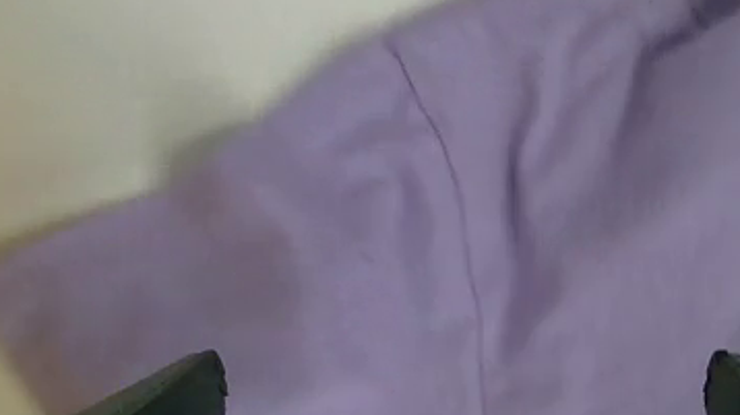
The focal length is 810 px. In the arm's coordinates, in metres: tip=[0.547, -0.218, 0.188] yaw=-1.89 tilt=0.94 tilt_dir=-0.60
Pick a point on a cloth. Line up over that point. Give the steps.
Cloth: at (464, 273)
Going straight down, the gripper lands at: (322, 324)
Offset right in the image: about 0.054 m
Offset up in the image: about 0.019 m
Image right, in the arm's axes = (cos(yaw), sin(yaw)) = (cos(-1.89), sin(-1.89)) = (-0.314, -0.949)
Image up, in the arm's axes = (-sin(yaw), cos(yaw)) = (0.949, -0.314)
Move = offset right * image right + offset up * image up = 0.054 * (-0.314, -0.949) + 0.019 * (0.949, -0.314) = (0.001, -0.057) m
New position = tip + move = (0.547, -0.218) + (0.001, -0.057) = (0.548, -0.275) m
Distance to move = sqrt(0.001^2 + (-0.057)^2) = 0.057 m
Already lined up (within 0.02 m)? 0.057 >= 0.02, so no
